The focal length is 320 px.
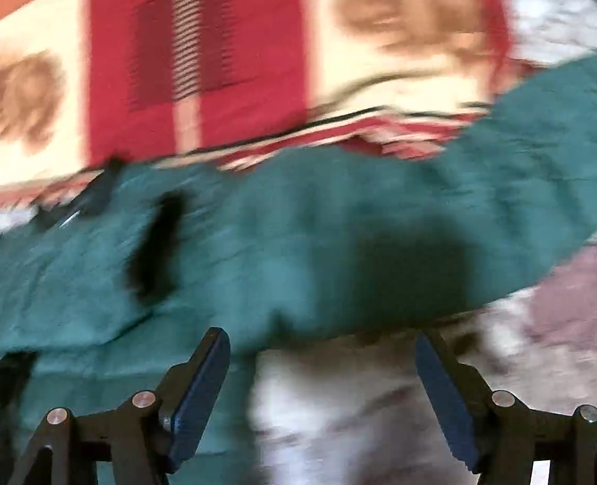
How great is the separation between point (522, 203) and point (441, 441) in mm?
159

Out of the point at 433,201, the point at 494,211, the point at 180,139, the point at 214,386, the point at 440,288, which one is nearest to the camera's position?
the point at 214,386

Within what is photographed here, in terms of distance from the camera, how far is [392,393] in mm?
167

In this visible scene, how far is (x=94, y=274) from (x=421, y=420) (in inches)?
10.42

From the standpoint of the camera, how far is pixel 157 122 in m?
0.312

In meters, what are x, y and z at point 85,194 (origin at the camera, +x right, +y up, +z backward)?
(-0.250, 0.057, -0.319)

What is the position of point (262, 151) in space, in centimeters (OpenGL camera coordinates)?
(-3.8, 9.4, -32.6)

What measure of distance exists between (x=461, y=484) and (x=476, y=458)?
0.380 ft

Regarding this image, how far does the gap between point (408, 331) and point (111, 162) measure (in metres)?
0.331

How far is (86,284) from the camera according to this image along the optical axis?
232mm

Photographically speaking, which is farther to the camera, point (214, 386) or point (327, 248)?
point (327, 248)

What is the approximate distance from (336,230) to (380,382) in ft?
0.308

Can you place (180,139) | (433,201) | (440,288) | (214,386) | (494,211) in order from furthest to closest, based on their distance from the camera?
(180,139), (433,201), (494,211), (440,288), (214,386)

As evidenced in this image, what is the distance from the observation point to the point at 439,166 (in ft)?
0.821

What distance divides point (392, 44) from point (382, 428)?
0.325m

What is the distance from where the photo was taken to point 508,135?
0.673ft

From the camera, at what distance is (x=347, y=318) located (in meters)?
0.167

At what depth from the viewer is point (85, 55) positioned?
277 millimetres

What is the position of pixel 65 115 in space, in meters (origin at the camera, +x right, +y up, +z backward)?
(-0.290, 0.157, -0.301)

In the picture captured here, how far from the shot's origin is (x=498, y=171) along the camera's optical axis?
0.676ft

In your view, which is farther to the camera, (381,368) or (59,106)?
(59,106)

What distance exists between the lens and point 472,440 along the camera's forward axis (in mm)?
57

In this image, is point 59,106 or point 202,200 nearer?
point 202,200
